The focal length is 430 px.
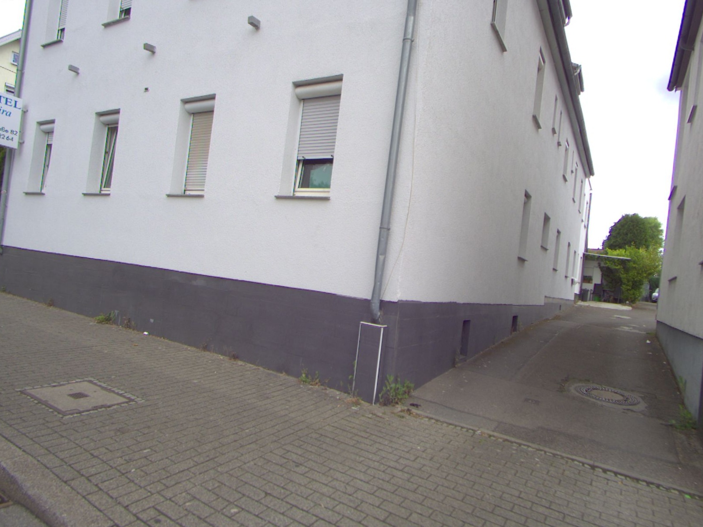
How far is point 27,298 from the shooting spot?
351 inches

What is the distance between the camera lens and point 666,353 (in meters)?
8.24

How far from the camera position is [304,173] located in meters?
5.85

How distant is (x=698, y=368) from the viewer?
4.86m

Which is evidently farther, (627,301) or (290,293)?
(627,301)

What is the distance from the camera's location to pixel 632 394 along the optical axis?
5.59 meters

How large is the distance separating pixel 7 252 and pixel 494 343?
10.1 metres

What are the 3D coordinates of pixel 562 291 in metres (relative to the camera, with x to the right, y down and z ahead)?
(7.91, 1.01, 15.75)

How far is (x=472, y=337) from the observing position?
22.1 feet

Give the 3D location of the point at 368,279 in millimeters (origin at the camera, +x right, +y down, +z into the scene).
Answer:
(194, 168, 4782)

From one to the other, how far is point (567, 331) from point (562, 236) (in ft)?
16.4

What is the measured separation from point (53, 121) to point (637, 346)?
42.6 feet

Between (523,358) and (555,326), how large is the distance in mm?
4706

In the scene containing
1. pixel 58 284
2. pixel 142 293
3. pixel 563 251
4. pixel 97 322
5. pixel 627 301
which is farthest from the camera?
pixel 627 301

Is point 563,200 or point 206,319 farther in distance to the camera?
point 563,200

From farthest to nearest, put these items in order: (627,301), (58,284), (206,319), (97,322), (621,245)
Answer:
(621,245)
(627,301)
(58,284)
(97,322)
(206,319)

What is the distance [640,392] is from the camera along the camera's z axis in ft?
18.9

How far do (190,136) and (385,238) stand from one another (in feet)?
13.3

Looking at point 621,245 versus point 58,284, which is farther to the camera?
point 621,245

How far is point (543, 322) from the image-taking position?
1180 cm

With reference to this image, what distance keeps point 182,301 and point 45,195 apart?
466 centimetres

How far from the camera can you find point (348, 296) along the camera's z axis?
194 inches

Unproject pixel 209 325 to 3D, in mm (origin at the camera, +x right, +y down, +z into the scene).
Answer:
(-1939, 823, 6065)
